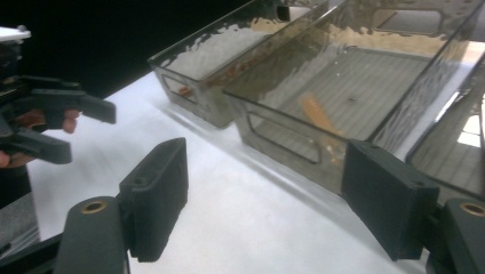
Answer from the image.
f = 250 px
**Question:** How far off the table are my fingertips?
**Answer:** 12.7 centimeters.

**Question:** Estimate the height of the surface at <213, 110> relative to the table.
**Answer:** 3.2 centimeters.

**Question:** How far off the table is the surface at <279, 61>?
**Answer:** 5.9 centimeters.

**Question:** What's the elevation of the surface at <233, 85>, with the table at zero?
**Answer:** 7.1 centimeters.

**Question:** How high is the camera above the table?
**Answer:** 20.9 centimeters.

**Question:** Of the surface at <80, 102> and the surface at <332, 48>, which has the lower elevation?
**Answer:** The surface at <332, 48>.

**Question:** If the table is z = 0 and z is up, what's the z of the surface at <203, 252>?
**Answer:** 0.0 centimeters.

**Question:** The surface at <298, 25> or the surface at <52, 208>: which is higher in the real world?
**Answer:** The surface at <298, 25>.

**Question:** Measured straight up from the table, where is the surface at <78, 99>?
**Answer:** 10.0 centimeters.

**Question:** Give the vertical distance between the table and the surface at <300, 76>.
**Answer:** 1.7 centimeters.

